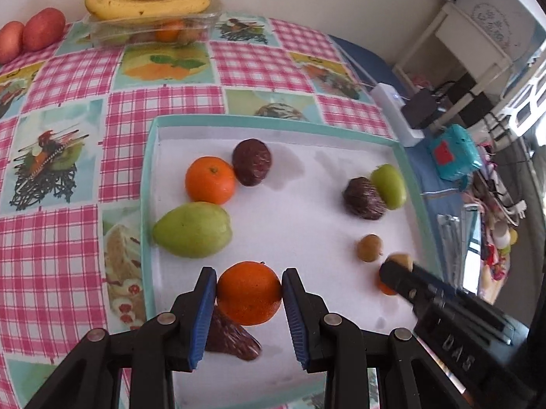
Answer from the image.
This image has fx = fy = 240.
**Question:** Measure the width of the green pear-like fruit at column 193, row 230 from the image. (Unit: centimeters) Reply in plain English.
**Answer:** In reality, the green pear-like fruit at column 193, row 230 is 3.6 cm wide.

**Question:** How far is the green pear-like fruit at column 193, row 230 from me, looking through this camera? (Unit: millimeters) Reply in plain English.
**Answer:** The distance between the lens and the green pear-like fruit at column 193, row 230 is 142 mm.

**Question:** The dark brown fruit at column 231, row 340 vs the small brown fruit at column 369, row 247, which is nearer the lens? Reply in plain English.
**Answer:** Of the dark brown fruit at column 231, row 340 and the small brown fruit at column 369, row 247, the lower depth value goes to the dark brown fruit.

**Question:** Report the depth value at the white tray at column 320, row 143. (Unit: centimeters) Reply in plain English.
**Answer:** In this image, the depth of the white tray at column 320, row 143 is roughly 23.9 cm.

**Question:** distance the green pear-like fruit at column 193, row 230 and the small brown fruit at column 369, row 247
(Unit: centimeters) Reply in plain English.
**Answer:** Going straight from the green pear-like fruit at column 193, row 230 to the small brown fruit at column 369, row 247 covers 15.1 cm.

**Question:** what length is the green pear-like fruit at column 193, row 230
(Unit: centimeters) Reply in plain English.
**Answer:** End to end, the green pear-like fruit at column 193, row 230 spans about 5.2 cm.

